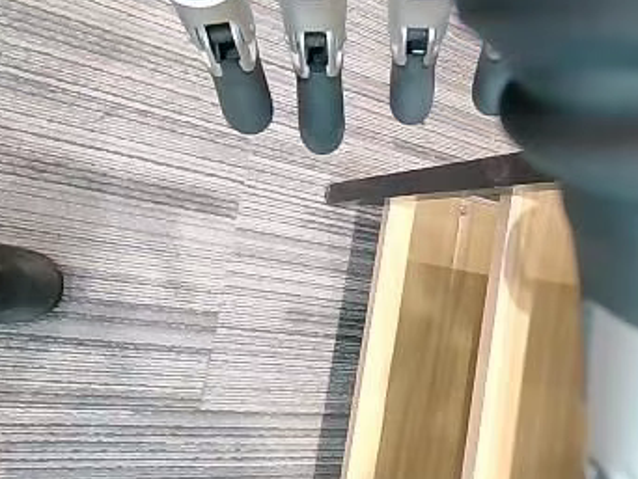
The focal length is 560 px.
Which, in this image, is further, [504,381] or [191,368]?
[191,368]

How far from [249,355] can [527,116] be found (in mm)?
555

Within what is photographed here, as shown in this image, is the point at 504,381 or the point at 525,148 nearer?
the point at 525,148

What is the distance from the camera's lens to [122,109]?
0.53 meters

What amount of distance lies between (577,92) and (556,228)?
1.152 feet

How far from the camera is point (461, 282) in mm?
570

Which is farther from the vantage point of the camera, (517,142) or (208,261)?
(208,261)

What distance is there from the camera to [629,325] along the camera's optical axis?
0.226 ft

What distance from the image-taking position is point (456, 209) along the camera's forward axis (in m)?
0.57

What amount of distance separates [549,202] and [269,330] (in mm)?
330

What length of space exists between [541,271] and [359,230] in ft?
0.94

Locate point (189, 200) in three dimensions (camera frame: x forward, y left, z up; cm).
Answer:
(56.3, 12.8, 4.0)

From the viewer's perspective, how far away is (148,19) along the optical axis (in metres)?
0.54

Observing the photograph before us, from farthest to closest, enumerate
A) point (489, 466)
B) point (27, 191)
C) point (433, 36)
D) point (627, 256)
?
point (27, 191), point (489, 466), point (433, 36), point (627, 256)

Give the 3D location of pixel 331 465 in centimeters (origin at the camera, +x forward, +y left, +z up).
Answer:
(64.1, -1.4, -25.1)

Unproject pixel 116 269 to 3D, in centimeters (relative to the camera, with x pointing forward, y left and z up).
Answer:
(53.8, 18.8, -2.7)

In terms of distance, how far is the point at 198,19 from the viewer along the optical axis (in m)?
0.13

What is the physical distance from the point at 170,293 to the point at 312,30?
0.45 m

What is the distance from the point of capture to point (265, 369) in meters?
0.60

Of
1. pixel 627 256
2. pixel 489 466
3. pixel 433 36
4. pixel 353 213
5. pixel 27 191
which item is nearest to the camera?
pixel 627 256

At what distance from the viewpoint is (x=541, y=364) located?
388 millimetres

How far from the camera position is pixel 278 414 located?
612 mm

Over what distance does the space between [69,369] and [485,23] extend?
1.780ft
